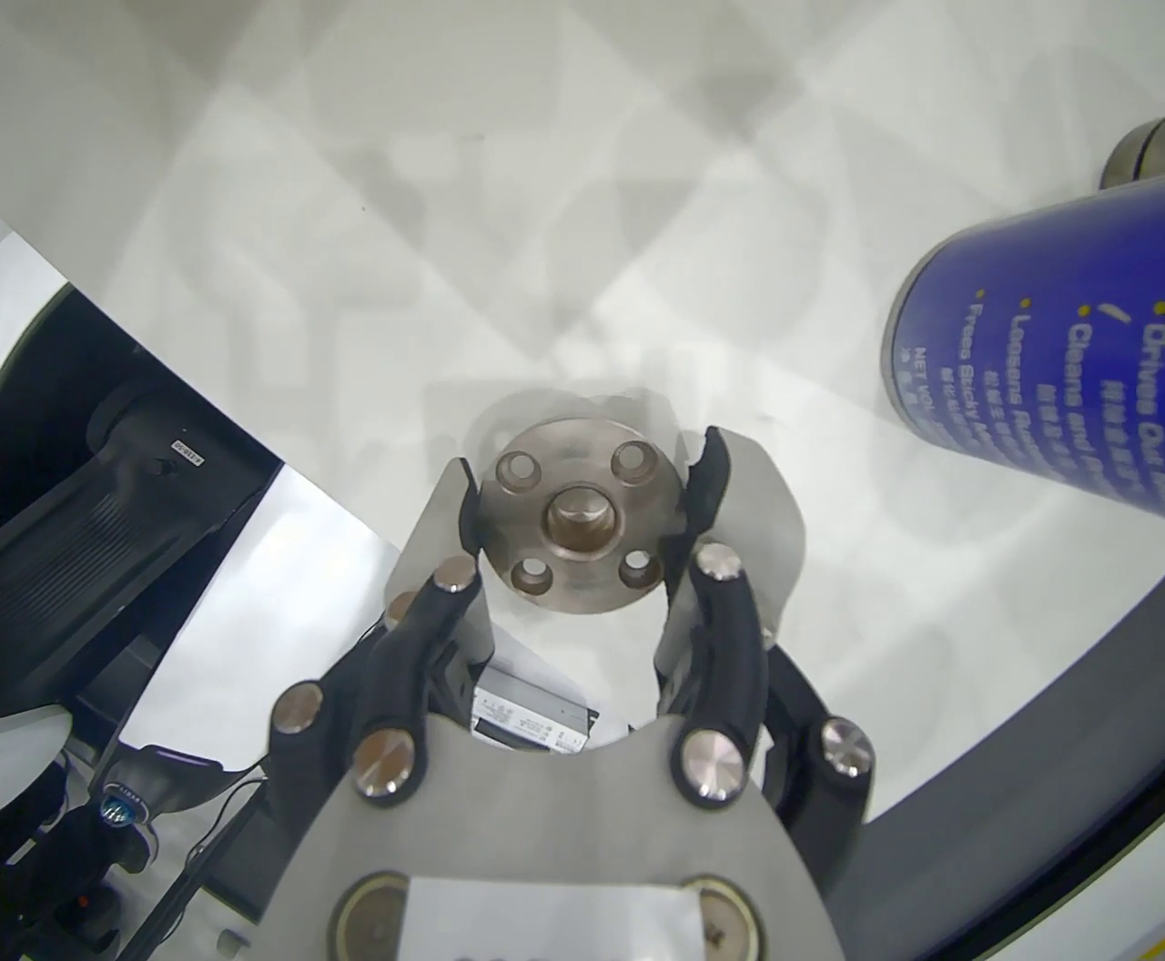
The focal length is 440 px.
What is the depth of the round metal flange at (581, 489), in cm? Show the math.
Real size ≈ 5.2 cm
Edges: (581, 418), (581, 612)
Size in the image = 612 - 418 = 194 px
Distance = focal length * real size / size in the image = 440 * 5.2 / 194 = 11.8 cm
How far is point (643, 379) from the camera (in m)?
0.127
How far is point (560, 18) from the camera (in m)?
0.105
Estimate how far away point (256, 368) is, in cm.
13.2
